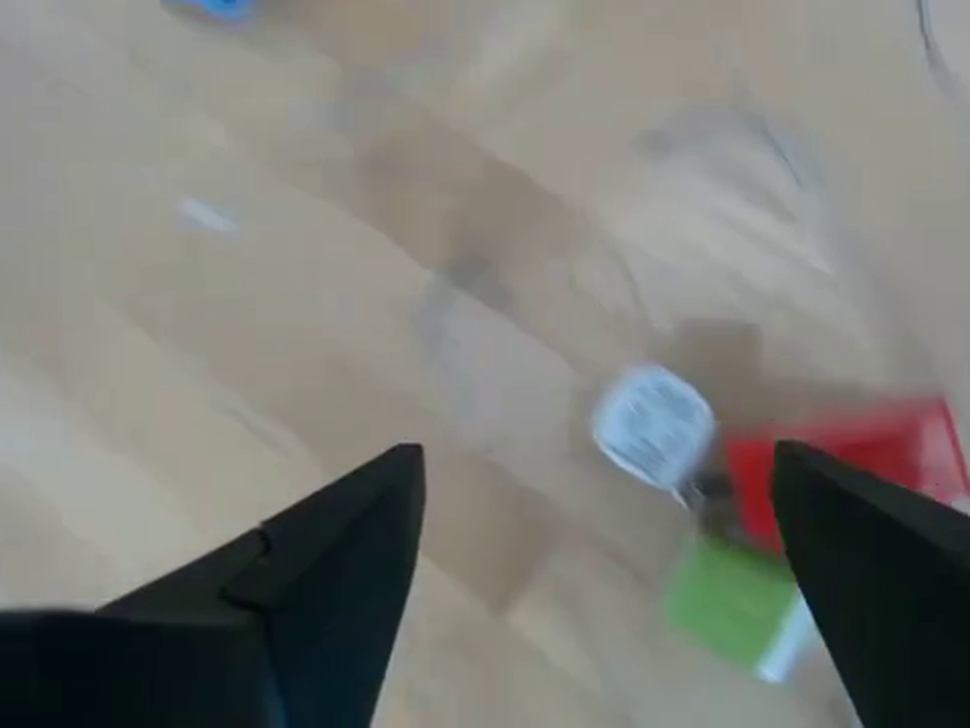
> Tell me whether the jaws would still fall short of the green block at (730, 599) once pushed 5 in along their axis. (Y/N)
N
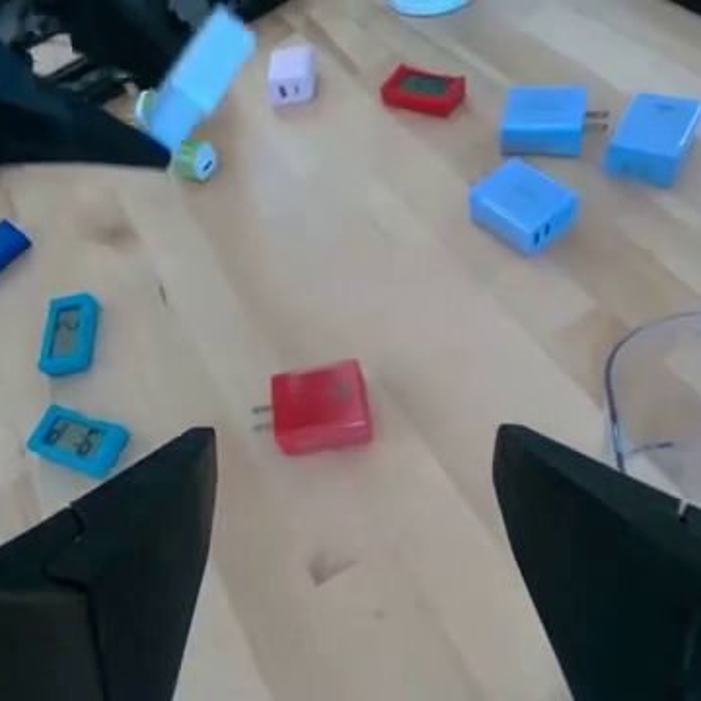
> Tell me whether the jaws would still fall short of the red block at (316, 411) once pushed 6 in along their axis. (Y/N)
Y
